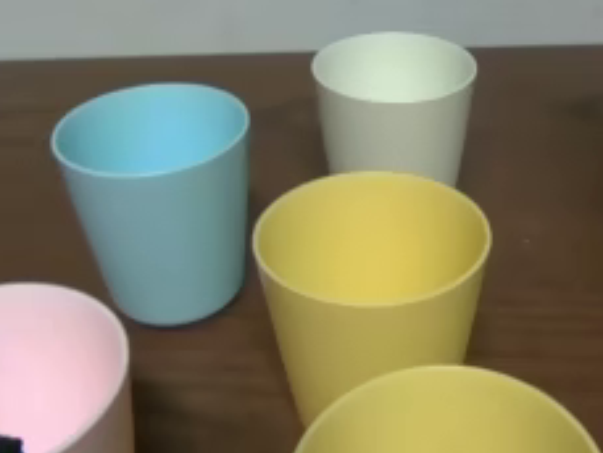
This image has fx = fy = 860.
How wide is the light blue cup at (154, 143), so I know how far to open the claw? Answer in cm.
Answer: Around 6.6 cm, I'd say.
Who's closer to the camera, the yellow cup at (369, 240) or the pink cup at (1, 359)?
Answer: The pink cup.
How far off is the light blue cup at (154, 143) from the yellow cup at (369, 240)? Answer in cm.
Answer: My estimate is 11.2 cm.
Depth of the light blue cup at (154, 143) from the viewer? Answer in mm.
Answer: Around 364 mm.
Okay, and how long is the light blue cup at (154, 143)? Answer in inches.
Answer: Roughly 3.9 in at its longest.
